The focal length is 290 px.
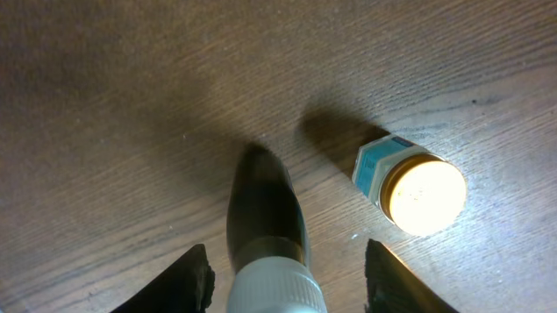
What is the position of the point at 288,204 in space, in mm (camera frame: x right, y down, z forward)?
(4, 20, 119)

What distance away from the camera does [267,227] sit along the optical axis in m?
0.104

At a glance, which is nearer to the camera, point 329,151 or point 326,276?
point 329,151

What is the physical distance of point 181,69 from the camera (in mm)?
158

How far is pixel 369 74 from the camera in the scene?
168 mm

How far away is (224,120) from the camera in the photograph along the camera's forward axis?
0.168m

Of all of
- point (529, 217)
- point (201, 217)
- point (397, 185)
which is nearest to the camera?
point (397, 185)

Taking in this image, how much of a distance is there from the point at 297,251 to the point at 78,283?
0.180 m

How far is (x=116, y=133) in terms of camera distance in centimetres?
16.5

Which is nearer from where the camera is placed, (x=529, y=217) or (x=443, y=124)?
(x=443, y=124)

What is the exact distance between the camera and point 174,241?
18.8cm

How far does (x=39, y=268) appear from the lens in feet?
0.609

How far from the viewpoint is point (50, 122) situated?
6.32 inches

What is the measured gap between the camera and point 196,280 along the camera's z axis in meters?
0.082

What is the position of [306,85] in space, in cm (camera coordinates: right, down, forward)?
(1.6, -4.1, 16.6)

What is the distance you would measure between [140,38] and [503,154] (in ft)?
0.775

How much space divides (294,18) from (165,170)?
0.116 metres

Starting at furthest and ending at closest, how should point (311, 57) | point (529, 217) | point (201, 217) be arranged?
point (529, 217) > point (201, 217) > point (311, 57)

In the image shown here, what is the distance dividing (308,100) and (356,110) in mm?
30

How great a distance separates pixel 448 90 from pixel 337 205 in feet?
0.325

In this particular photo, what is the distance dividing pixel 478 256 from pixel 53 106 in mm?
300

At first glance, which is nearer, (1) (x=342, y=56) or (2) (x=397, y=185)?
(2) (x=397, y=185)

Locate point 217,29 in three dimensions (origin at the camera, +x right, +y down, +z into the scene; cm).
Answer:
(-3.3, -6.9, 15.4)
